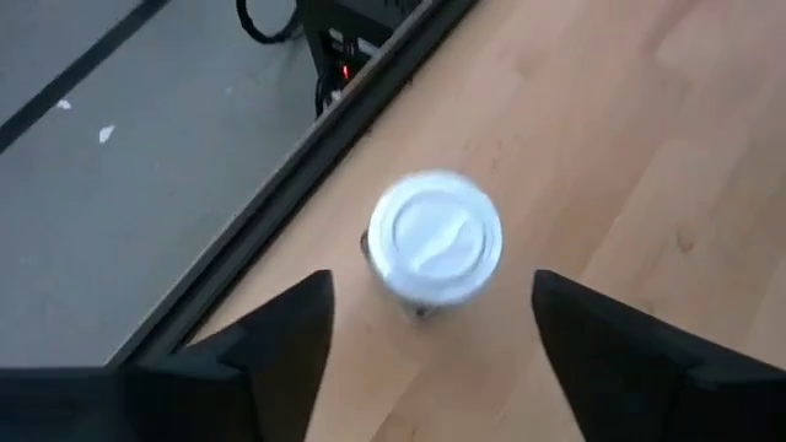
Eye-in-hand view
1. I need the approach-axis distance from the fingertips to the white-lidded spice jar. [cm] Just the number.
2.4
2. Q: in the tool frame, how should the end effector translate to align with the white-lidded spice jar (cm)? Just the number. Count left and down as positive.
-0.2, -0.7
